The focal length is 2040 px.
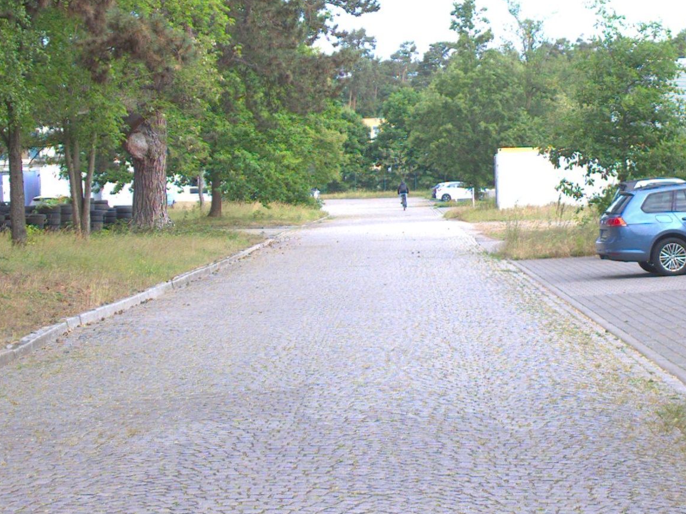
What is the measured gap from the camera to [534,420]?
13259 mm

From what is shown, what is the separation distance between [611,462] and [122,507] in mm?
2859

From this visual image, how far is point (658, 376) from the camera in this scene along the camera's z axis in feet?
55.7

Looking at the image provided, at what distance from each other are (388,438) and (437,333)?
884cm

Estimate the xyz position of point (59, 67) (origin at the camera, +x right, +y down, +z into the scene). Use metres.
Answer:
(-5.75, -3.82, 41.21)

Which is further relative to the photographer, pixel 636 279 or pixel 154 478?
pixel 636 279

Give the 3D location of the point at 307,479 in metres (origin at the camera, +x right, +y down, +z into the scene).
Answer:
(-0.18, 1.16, 10.67)

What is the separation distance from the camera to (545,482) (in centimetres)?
1039

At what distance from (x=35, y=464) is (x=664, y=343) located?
9.93 m

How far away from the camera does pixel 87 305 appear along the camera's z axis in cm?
2537

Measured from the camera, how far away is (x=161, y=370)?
17734 mm

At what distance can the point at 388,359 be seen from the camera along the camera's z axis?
18.0 metres

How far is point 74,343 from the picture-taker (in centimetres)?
2187

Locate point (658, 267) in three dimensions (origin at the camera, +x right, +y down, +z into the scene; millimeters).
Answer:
(5487, 195, 35275)

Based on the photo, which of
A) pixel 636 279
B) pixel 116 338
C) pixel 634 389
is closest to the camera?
pixel 634 389

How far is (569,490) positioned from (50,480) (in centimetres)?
281

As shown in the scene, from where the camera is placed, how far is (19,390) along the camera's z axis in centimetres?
1665

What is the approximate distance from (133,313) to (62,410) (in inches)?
480

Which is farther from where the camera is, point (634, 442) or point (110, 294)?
point (110, 294)

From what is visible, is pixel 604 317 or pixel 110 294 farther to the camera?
pixel 110 294

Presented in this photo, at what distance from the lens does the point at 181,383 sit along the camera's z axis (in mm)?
16462

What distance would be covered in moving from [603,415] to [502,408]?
741mm

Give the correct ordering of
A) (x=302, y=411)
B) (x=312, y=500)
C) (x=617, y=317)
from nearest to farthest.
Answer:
(x=312, y=500) → (x=302, y=411) → (x=617, y=317)
